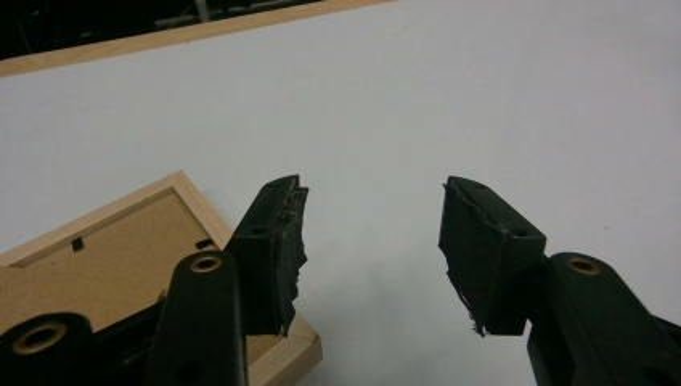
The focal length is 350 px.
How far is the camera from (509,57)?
342 mm

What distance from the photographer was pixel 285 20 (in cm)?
45.0

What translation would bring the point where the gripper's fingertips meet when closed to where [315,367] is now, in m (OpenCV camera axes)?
(-0.021, 0.073, 0.038)

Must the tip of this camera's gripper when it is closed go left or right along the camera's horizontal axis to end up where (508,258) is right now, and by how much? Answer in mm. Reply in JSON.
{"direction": "right", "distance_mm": 25}

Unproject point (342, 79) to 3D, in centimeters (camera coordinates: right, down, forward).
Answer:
(0.2, -10.2, 31.3)

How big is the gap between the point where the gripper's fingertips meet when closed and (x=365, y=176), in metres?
0.119

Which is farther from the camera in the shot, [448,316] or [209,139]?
[209,139]

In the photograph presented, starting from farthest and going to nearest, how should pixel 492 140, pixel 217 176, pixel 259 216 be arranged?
pixel 492 140, pixel 217 176, pixel 259 216

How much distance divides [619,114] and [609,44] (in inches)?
5.53

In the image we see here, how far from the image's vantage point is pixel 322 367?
0.491ft

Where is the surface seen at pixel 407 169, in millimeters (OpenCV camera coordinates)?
(44, -16, 234)

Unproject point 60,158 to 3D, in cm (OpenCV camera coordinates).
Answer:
(-19.4, -2.4, 24.0)

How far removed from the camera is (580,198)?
0.709 ft

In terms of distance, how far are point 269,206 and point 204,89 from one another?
0.831 ft

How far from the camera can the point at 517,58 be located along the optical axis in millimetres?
339

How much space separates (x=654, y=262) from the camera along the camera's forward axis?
185mm

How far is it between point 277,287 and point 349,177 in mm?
156

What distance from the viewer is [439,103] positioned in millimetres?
286

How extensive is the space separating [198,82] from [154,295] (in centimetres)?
22.3

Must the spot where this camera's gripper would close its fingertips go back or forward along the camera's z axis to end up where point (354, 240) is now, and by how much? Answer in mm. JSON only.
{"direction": "forward", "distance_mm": 83}

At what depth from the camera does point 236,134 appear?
0.259 m

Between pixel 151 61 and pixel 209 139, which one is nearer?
pixel 209 139

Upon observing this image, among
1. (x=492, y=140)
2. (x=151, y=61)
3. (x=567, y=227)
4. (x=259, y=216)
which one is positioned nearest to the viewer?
(x=259, y=216)

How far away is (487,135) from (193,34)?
1.177ft

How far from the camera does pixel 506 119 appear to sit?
10.70 inches

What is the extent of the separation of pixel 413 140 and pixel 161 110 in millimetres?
201
